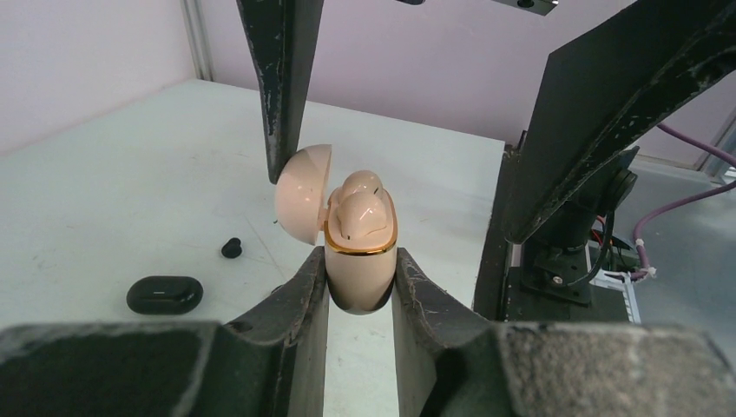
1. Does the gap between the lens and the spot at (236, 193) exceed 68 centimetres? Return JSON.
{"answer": false}
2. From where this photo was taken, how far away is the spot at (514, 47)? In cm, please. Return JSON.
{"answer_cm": 63}
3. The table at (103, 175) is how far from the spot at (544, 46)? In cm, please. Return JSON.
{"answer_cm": 71}
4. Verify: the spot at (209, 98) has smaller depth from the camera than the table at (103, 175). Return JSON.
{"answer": false}
